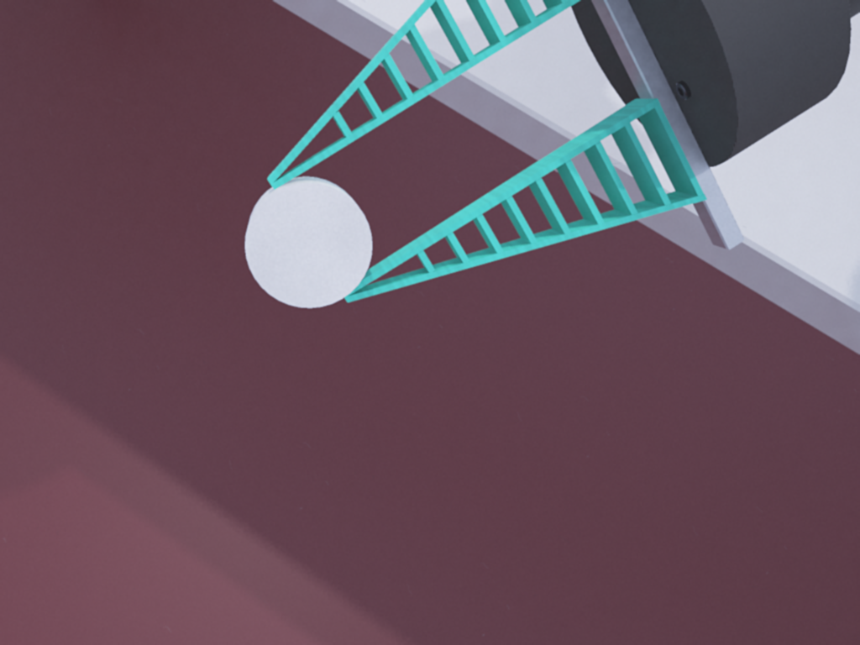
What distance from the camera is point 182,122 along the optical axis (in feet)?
3.73

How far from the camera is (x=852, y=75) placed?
455mm

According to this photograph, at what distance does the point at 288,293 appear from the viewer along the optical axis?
0.23 m

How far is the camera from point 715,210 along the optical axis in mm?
250

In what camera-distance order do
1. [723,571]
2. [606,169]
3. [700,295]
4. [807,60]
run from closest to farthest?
[807,60] < [606,169] < [723,571] < [700,295]

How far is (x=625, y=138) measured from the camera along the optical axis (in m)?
0.24

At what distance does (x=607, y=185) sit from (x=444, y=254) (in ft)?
2.81

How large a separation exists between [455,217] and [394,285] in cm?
2.5

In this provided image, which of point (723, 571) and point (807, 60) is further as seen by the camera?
point (723, 571)

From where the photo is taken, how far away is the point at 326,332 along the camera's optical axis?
103.9 cm

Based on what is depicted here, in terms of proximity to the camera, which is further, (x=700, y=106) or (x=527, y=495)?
(x=527, y=495)

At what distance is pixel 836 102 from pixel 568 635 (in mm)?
654

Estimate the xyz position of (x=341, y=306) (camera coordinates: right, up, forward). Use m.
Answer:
(-0.105, 0.019, 1.056)

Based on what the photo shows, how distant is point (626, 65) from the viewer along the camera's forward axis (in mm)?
243

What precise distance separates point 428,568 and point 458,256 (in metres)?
0.75

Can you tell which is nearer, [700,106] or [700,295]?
[700,106]

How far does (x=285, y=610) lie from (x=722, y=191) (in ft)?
2.19

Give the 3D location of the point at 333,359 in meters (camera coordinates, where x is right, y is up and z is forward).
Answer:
(-0.111, -0.043, 1.026)

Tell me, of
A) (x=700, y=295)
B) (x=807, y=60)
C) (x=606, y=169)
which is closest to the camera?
(x=807, y=60)

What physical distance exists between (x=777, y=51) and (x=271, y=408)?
33.10 inches

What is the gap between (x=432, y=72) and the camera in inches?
9.10

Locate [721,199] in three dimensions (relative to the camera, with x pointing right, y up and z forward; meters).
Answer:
(0.082, 0.035, 0.250)

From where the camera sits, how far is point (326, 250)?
22.9 cm
